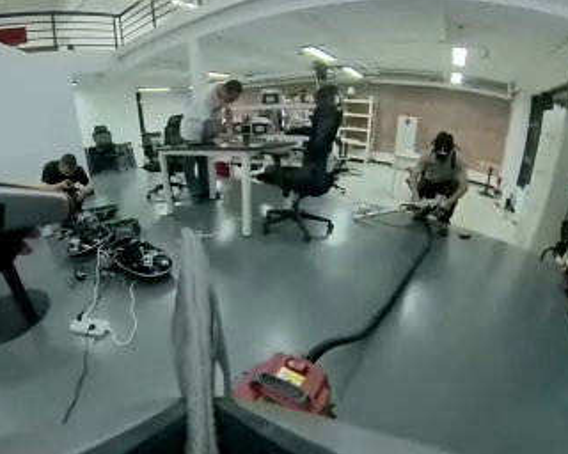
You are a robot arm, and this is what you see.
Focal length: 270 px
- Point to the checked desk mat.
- I can't spot any checked desk mat.
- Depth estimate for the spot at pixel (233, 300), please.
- 1.51 m
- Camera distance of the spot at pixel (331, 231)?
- 2.58 m
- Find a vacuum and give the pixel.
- (286, 385)
